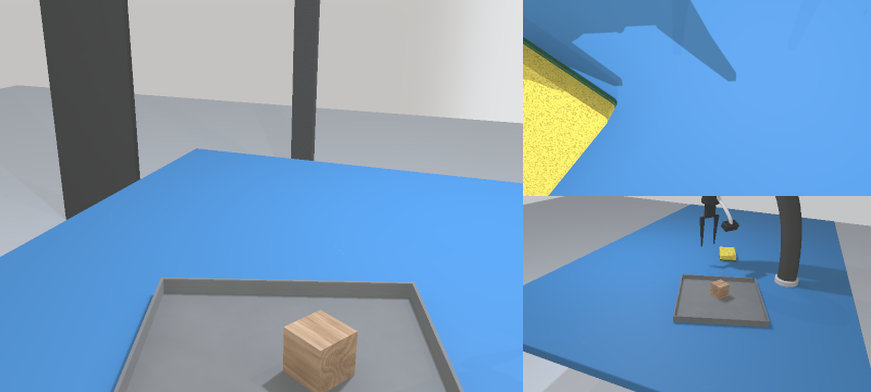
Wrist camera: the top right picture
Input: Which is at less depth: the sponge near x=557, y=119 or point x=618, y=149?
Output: The sponge near x=557, y=119.
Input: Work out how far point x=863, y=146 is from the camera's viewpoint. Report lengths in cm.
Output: 22.0 cm.
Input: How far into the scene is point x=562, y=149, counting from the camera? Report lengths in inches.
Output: 7.3 in.
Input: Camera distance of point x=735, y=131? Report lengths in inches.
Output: 8.4 in.
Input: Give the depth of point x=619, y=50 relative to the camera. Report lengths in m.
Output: 0.186 m.
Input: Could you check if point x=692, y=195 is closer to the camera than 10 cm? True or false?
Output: False.
